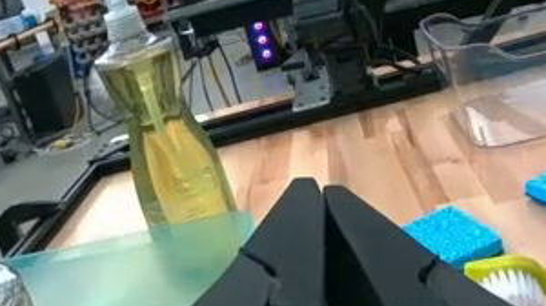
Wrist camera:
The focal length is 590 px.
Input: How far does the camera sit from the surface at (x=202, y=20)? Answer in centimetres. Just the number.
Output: 109.5
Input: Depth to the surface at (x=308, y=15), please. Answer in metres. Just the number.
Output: 0.708
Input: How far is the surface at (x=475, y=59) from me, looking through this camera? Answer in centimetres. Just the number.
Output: 52.4
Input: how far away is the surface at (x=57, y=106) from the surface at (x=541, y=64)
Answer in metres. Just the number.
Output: 3.633
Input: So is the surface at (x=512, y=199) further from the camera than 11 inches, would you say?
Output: yes
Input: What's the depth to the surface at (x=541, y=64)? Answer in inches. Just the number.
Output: 20.5
